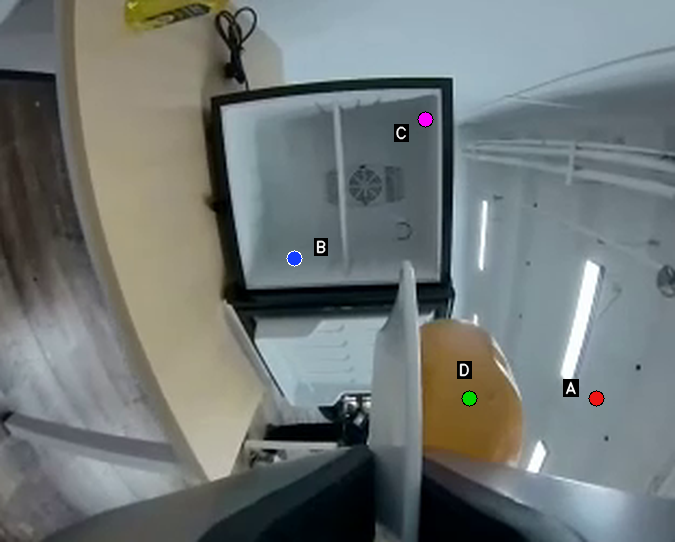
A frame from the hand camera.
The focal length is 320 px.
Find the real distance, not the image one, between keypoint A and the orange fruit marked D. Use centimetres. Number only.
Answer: 412.1
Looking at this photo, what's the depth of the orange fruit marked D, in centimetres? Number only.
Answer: 11.9
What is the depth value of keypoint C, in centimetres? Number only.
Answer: 56.7
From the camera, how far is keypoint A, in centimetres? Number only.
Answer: 281.1
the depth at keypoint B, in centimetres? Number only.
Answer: 78.5
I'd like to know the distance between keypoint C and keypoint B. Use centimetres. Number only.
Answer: 42.7
